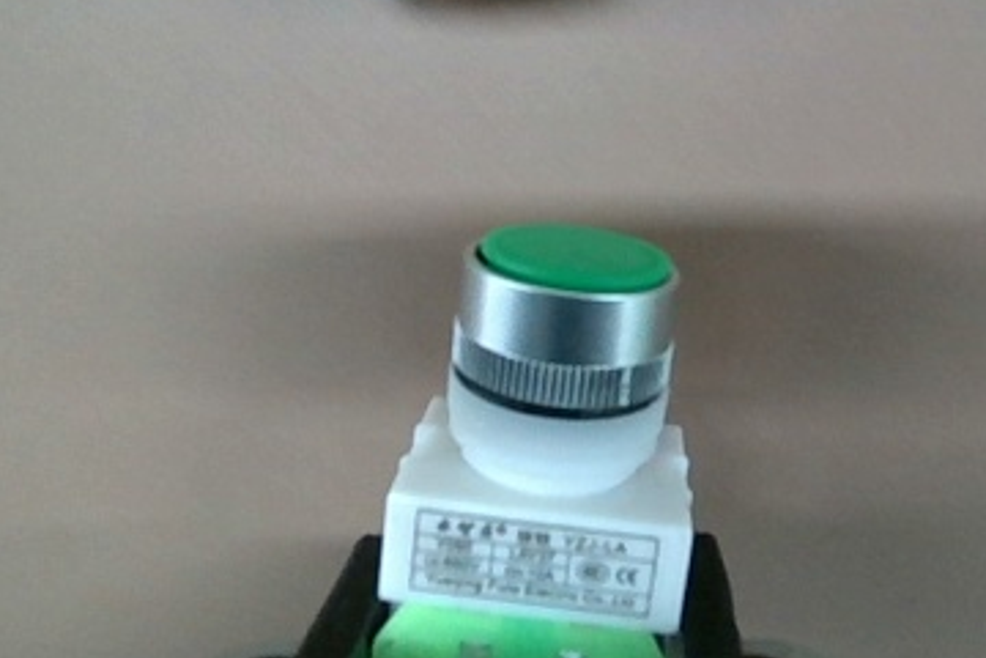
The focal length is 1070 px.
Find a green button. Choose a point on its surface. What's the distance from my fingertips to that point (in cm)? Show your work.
Where the fingertips would meet: pixel (533, 597), depth: about 16.4 cm
Green button: pixel (571, 259), depth: about 13.3 cm
Ahead = object depth - fingertip depth = 13.3 - 16.4 = -3.1 cm
Right of the fingertips: about 0.7 cm
Down from the fingertips: about -5.4 cm
Total distance = sqrt(ahead^2 + right^2 + down^2) = sqrt((-3.1)^2 + 0.7^2 + (-5.4)^2) = 6.3 cm
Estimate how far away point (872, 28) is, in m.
0.17
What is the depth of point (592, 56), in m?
0.17
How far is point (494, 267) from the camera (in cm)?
13.0
